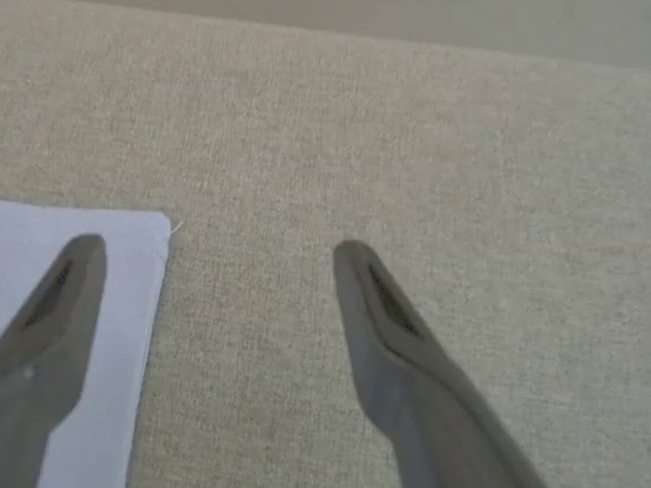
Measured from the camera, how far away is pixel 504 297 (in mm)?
228

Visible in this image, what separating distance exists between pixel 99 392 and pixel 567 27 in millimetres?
690

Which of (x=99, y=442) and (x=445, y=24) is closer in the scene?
(x=99, y=442)

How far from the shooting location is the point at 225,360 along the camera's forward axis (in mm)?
200

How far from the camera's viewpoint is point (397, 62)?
10.15 inches

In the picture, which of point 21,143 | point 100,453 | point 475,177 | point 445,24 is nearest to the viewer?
point 100,453

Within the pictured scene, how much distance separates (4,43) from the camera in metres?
0.23

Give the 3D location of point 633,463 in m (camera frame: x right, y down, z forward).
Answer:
(0.098, 0.071, 0.216)

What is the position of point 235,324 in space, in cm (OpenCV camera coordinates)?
(-3.1, 2.8, 20.5)

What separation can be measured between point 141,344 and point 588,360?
6.05 inches

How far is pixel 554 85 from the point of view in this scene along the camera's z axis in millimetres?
268

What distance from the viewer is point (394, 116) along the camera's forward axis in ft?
0.82

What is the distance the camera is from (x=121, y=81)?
0.766 ft

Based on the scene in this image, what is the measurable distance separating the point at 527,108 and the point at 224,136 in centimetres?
12.7

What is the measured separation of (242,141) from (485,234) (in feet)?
0.32

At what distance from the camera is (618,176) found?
0.844ft

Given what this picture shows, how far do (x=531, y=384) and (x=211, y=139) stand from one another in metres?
0.14

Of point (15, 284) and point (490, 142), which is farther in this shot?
point (490, 142)

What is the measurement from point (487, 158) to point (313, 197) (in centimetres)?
7.3

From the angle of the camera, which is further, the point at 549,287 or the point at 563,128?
the point at 563,128

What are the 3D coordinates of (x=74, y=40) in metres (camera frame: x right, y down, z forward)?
(-0.109, -0.090, 0.237)

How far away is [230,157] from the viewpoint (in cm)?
22.9

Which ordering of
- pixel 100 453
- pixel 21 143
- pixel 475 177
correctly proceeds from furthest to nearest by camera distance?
pixel 475 177 > pixel 21 143 > pixel 100 453
